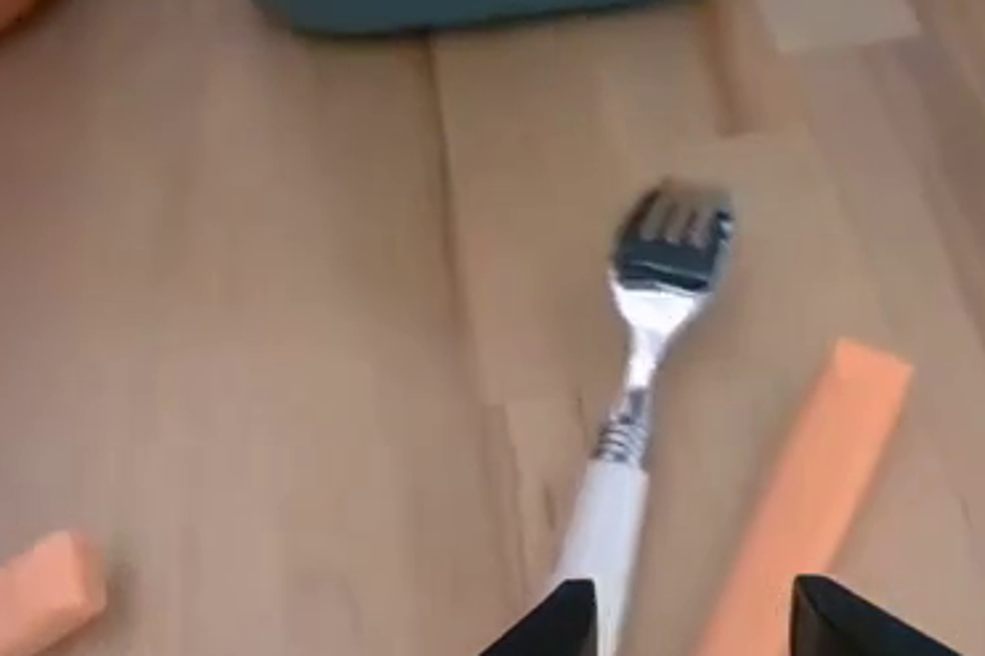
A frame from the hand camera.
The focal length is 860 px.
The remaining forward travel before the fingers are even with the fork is 10 centimetres.
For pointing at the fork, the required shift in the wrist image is up.
